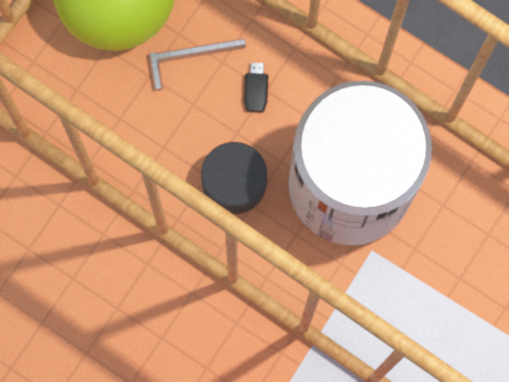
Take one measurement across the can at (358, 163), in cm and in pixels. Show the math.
Physical size ≈ 7.1 cm
Endpoints: (296, 132), (416, 192)
Apparent size = √((416 - 296)² + (192 - 132)²) = 134 px
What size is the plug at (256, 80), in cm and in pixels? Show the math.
Physical size ≈ 3.0 cm
Endpoints: (255, 111), (257, 63)
Apparent size = √((257 - 255)² + (111 - 63)²) = 48 px
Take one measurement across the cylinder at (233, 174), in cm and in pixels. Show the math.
Physical size ≈ 4.0 cm
Endpoints: (206, 155), (263, 195)
Apparent size = √((263 - 206)² + (195 - 155)²) = 70 px
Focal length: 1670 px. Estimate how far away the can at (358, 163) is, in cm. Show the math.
Distance = focal length · physical size / apparent size = 1670 · 7.1 / 134 = 88.5 cm
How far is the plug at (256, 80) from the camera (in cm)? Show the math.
Distance = focal length · physical size / apparent size = 1670 · 3.0 / 48 = 104.4 cm
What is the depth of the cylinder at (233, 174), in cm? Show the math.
Distance = focal length · physical size / apparent size = 1670 · 4.0 / 70 = 95.4 cm
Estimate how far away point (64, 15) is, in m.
0.97
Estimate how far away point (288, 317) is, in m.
0.97
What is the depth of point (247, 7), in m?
1.02
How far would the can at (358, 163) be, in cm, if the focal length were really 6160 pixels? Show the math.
Distance = focal length · physical size / apparent size = 6160 · 7.1 / 134 = 326.4 cm
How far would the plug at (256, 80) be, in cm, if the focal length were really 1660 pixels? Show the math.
Distance = focal length · physical size / apparent size = 1660 · 3.0 / 48 = 103.8 cm
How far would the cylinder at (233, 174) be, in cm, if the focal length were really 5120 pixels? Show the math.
Distance = focal length · physical size / apparent size = 5120 · 4.0 / 70 = 292.6 cm
